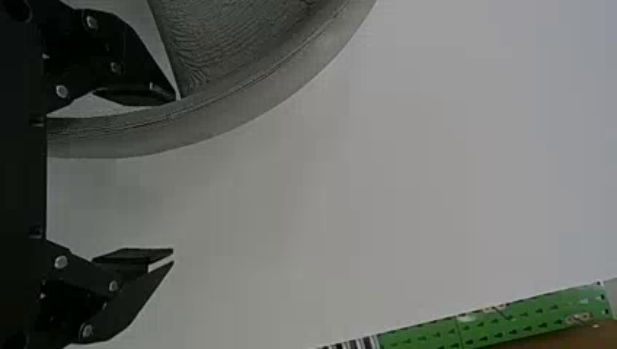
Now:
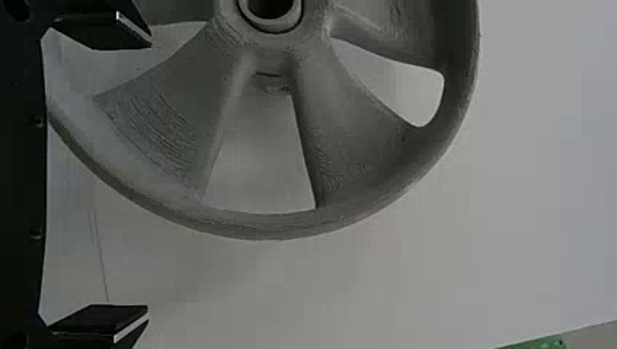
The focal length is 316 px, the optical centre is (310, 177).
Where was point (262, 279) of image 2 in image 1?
[179, 230]
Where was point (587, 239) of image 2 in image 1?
out of view
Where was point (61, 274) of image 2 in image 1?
out of view
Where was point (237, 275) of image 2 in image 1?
[149, 226]
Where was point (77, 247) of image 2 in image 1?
out of view
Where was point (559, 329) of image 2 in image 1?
[580, 281]
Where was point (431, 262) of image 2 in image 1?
[396, 199]
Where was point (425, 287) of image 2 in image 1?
[389, 231]
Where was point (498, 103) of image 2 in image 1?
out of view
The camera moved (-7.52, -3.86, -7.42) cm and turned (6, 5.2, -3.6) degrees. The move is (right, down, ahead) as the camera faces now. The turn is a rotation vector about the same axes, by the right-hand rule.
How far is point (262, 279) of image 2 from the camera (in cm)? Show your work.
In image 1: (179, 230)
Lens distortion: small
Without the rotation = (179, 230) rotated by (-6, -5.2, 3.6) degrees = (136, 258)
Shift in x = 136 - 262 = -126 px
Pixels from centre = 136 - 310 = -174 px
Depth = (focal length * move right - pixels from centre * move ahead) / shift = (316 * (-7.52) - (-174) * (-7.42)) / (-126) = (-2376.32 - 1291.08) / (-126) = -3667.4 / (-126) = 29.1 cm
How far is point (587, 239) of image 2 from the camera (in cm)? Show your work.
In image 1: out of view, so can't triangulate
Estimated depth ~ 29.7 cm
